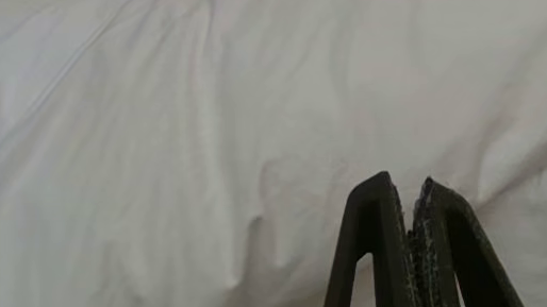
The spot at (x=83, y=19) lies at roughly 19.3 in from the camera.
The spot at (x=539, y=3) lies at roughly 16.3 in from the camera.
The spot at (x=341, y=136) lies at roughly 15.0 in from the camera.
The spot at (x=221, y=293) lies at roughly 14.6 in from the camera.
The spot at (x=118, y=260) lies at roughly 14.8 in from the camera.
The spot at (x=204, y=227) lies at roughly 14.7 in from the camera.
